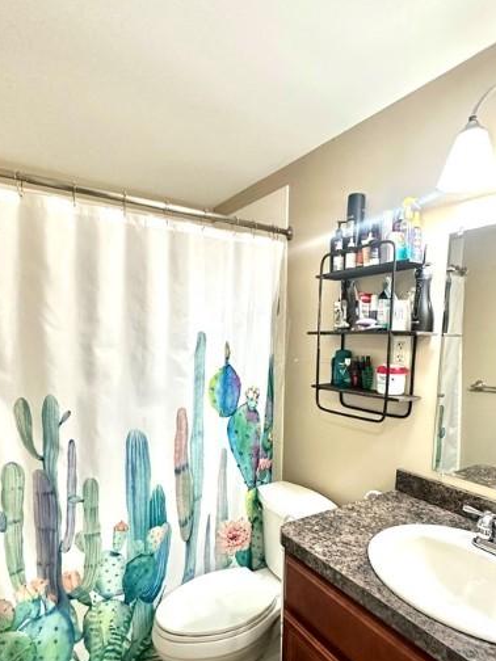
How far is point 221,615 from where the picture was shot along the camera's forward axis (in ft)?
4.08

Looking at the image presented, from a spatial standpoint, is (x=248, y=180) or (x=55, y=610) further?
(x=248, y=180)

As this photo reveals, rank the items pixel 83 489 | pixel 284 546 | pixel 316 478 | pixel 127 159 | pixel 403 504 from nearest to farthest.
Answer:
pixel 284 546 → pixel 403 504 → pixel 83 489 → pixel 316 478 → pixel 127 159

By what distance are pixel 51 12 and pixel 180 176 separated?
101 cm

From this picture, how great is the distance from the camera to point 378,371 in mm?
1347

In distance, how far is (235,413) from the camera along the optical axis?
1.72 m

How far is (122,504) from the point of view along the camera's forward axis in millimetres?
1440

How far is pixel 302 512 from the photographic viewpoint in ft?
4.77

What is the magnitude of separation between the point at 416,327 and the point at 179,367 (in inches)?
35.8

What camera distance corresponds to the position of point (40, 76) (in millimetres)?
1478

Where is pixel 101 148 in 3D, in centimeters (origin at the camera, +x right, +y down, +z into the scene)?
(-63, -76, 195)

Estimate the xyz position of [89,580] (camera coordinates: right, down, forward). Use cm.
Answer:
(-59, 94, 136)

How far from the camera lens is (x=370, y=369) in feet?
4.73

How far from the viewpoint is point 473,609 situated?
84 cm

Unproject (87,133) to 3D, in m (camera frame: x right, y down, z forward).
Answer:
(-0.64, -0.77, 1.81)

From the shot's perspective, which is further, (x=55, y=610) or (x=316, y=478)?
(x=316, y=478)

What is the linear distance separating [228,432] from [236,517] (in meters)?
0.40

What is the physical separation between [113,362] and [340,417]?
919mm

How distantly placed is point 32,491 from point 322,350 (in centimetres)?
122

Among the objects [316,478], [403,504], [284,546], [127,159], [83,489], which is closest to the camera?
[284,546]

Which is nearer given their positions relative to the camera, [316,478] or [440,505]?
[440,505]

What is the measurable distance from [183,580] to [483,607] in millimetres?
1170

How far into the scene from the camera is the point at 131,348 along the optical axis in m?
1.52
